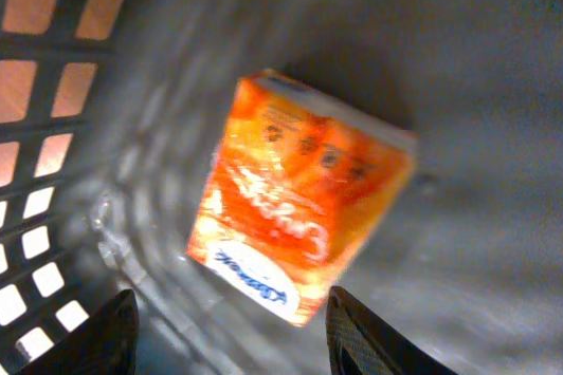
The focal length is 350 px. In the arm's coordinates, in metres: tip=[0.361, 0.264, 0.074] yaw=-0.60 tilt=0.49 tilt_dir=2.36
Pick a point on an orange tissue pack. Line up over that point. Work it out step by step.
Orange tissue pack: at (314, 163)
Where the gripper would land: (264, 264)
Gap right in the picture: about 0.014 m
Gap up in the picture: about 0.038 m
Picture right, in the arm's axes = (cos(yaw), sin(yaw)) = (cos(-0.60), sin(-0.60)) = (0.825, -0.565)
Picture up, in the arm's axes = (-sin(yaw), cos(yaw)) = (0.565, 0.825)
Move = gap right * picture right + gap up * picture up = 0.014 * (0.825, -0.565) + 0.038 * (0.565, 0.825) = (0.033, 0.023) m
Target = tip + move = (0.361, 0.264) + (0.033, 0.023) = (0.394, 0.287) m
Length of the move = sqrt(0.033^2 + 0.023^2) = 0.040 m
Already lined up (within 0.02 m)? 0.040 >= 0.02, so no
